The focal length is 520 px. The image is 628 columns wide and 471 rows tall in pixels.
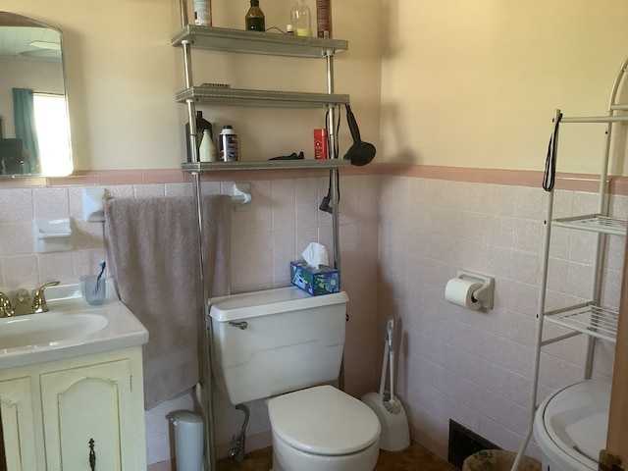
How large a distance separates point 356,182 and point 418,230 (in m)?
0.37

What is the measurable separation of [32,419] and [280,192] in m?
1.23

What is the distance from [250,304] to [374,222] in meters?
0.79

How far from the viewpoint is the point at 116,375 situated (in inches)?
62.6

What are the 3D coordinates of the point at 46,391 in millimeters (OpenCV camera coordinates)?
(-771, 448, 1504)

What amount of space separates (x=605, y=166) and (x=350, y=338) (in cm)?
141

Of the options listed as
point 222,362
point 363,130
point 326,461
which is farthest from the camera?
point 363,130

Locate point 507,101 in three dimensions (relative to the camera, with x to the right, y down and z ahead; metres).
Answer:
(0.69, -0.48, 1.87)

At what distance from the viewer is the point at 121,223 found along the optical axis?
6.18 feet

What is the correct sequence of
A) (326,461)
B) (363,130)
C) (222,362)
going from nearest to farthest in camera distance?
(326,461)
(222,362)
(363,130)

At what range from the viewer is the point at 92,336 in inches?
60.6

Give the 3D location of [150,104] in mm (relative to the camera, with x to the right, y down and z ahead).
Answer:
(-616, -494, 1967)

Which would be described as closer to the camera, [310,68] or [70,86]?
[70,86]

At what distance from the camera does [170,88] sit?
1990mm

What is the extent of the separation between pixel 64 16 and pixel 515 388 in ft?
6.81

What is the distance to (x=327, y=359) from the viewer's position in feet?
7.28

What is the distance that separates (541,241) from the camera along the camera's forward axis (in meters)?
1.78

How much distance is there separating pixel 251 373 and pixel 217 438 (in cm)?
43

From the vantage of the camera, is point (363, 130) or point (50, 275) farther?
point (363, 130)

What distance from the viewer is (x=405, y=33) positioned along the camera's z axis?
7.54 ft

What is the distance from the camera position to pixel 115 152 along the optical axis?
1933mm

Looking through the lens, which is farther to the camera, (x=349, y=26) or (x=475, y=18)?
(x=349, y=26)

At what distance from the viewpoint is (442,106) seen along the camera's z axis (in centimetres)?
214
